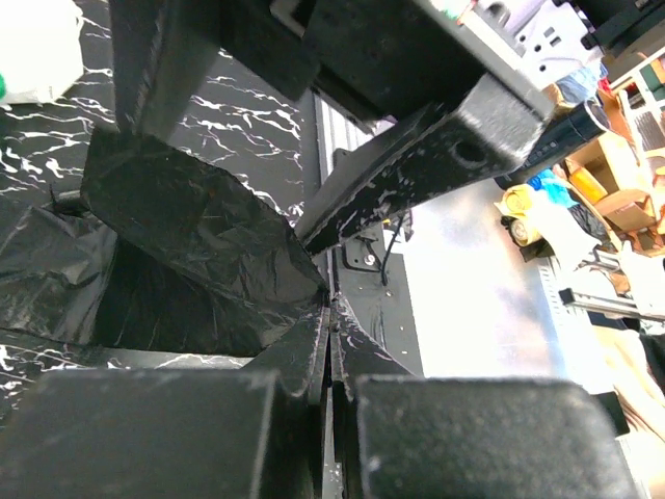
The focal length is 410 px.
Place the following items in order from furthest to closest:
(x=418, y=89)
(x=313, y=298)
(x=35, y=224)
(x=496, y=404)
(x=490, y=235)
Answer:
(x=490, y=235) > (x=35, y=224) > (x=313, y=298) > (x=418, y=89) > (x=496, y=404)

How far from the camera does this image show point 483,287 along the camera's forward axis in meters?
0.681

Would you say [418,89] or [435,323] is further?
[435,323]

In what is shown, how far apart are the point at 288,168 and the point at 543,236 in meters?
0.511

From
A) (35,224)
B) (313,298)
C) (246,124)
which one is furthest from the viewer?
(246,124)

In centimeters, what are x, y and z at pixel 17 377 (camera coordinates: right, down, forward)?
(-25.9, 10.2, 32.7)

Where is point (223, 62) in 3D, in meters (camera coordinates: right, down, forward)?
(-0.162, -0.280, 0.591)

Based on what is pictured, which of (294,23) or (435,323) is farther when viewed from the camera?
(435,323)

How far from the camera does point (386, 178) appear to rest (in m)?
0.119

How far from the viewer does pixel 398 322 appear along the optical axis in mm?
551

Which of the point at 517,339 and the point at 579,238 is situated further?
the point at 579,238

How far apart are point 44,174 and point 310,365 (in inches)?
17.41

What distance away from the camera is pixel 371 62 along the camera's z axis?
0.112 m

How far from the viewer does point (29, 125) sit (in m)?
0.413

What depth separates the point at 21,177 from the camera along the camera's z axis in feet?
1.277

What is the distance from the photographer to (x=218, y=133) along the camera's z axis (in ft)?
1.750

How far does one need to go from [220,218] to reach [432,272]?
0.522 metres

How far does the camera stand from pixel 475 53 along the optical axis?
88mm

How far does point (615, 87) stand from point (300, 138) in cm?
383.7

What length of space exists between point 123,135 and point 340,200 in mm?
78

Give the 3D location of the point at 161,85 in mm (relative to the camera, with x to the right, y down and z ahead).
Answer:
(-53, -51, 123)

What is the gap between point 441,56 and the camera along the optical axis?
9.5cm

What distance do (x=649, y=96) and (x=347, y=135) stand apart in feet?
12.396
